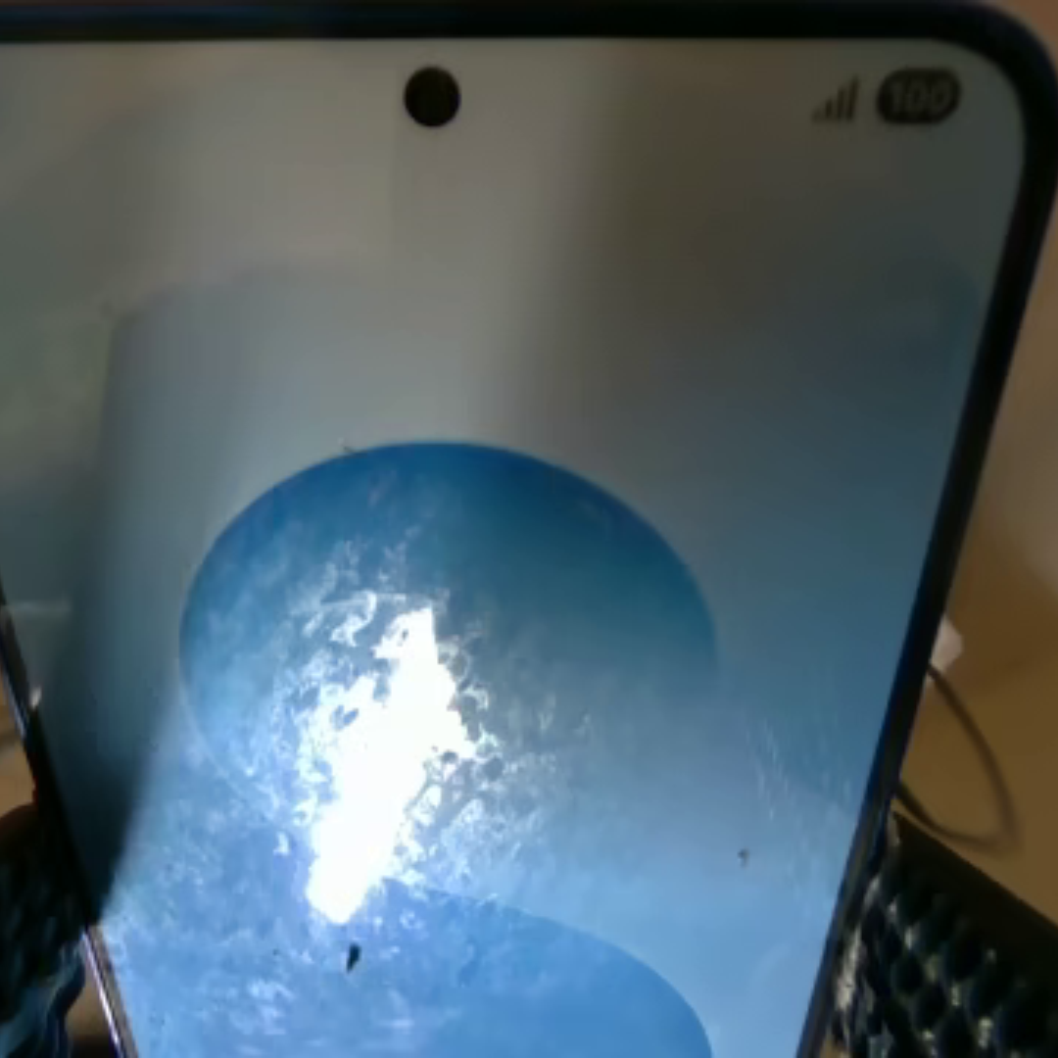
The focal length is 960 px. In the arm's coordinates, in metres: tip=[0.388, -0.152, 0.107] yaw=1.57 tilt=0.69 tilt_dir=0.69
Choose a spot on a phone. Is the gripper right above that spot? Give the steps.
Phone: pixel (456, 321)
Going straight down, the gripper lands at: (459, 868)
Gap right in the image ≈ 0.010 m
Gap up in the image ≈ 0.052 m
Image right, in the arm's axes = (cos(yaw), sin(yaw)) = (cos(1.57), sin(1.57)) = (0.001, 1.000)
Image up, in the arm's axes = (-sin(yaw), cos(yaw)) = (-1.000, 0.001)
Move = gap right × image right + gap up × image up = 0.010 × (0.001, 1.000) + 0.052 × (-1.000, 0.001) = (-0.052, 0.010) m
Target = tip + move = (0.388, -0.152) + (-0.052, 0.010) = (0.336, -0.142) m
Length of the move = √((-0.052)² + 0.010²) = 0.053 m
Lined up (within 0.02 m)? 0.053 ≥ 0.02, so no
